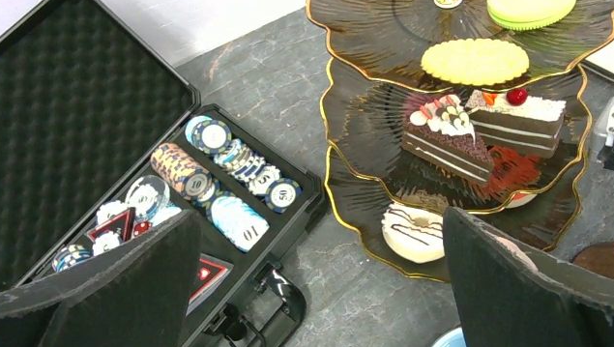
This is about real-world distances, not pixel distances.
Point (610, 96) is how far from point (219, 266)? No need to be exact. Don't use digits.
Seventeen inches
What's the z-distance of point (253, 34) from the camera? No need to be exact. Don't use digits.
Twenty-five inches
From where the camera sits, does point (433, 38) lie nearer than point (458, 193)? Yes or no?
Yes
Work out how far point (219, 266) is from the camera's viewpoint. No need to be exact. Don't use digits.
Seventeen inches
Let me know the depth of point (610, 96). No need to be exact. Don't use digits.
Seventeen inches
